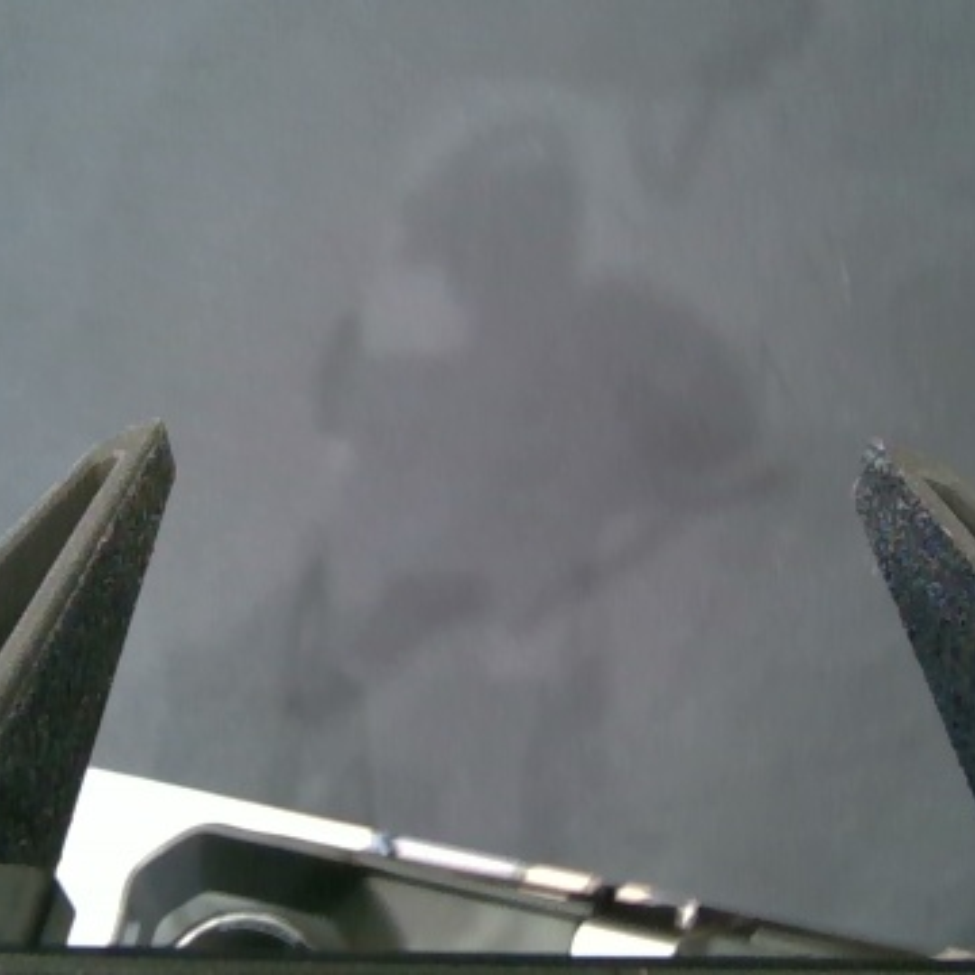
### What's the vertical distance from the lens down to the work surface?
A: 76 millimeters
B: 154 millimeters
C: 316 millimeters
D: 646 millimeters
C

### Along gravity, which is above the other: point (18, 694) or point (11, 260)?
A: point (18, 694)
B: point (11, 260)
A

